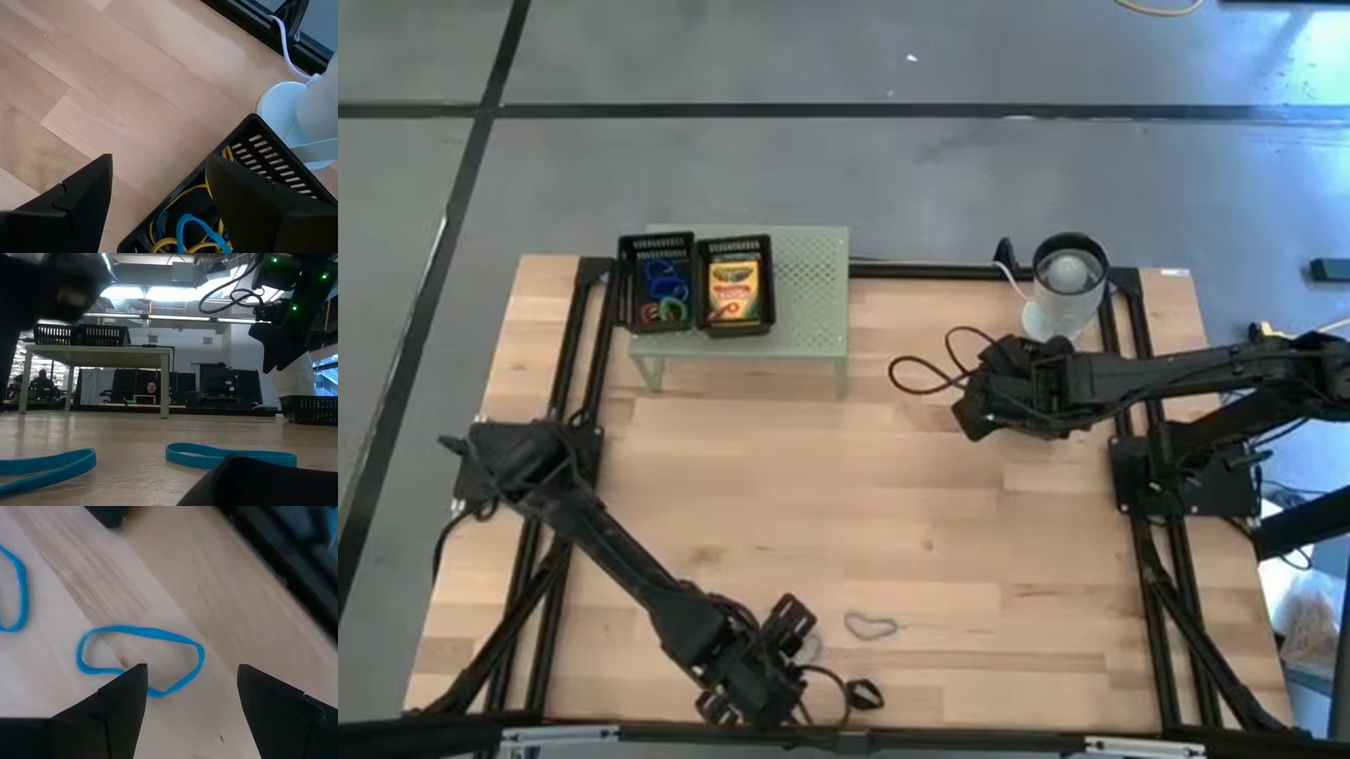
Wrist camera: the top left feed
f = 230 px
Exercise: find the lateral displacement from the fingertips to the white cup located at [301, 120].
Probably 14.6 cm right.
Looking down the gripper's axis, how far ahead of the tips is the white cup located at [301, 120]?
Approximately 11.6 cm.
